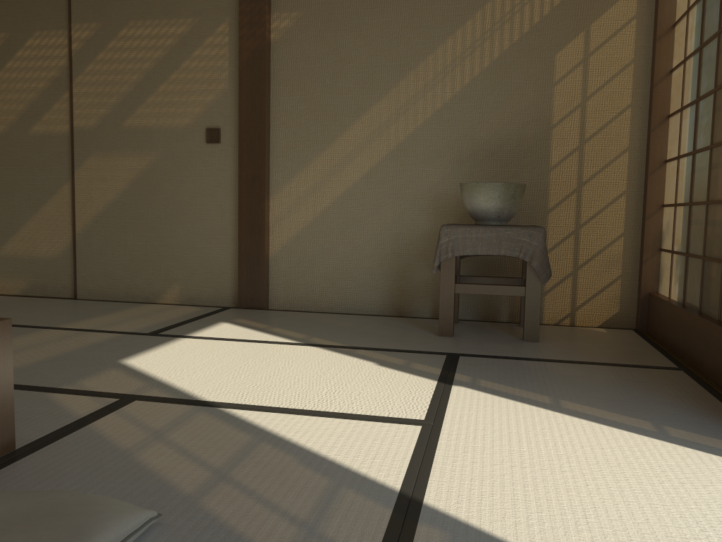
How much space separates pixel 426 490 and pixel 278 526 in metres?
0.37

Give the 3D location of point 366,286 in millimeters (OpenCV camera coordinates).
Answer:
(39, 103, 4054)

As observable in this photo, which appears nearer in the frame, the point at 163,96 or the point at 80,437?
the point at 80,437

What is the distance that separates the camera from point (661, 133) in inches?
140

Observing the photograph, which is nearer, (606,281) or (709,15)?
(709,15)

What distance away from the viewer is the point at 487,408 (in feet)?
6.83

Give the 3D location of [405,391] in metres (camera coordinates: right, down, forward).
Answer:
(0.16, 0.44, 2.27)

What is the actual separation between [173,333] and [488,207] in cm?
178

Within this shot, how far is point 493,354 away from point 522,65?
1.85 metres

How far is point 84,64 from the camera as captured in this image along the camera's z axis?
171 inches

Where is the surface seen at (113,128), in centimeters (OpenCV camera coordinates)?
(-172, -99, 434)

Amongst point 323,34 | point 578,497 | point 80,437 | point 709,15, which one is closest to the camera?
point 578,497

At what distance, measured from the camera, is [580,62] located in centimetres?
367

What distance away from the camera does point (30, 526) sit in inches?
42.9

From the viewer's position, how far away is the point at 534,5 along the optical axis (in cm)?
370

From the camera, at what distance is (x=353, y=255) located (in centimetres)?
405

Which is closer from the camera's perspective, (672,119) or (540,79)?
(672,119)

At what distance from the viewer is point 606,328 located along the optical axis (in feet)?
12.0

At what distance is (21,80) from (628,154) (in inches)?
163

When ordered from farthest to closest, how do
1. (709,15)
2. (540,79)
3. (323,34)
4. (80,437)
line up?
(323,34), (540,79), (709,15), (80,437)

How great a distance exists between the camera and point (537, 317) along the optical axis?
321cm

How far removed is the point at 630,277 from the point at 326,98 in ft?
7.13

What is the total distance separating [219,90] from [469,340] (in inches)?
92.6
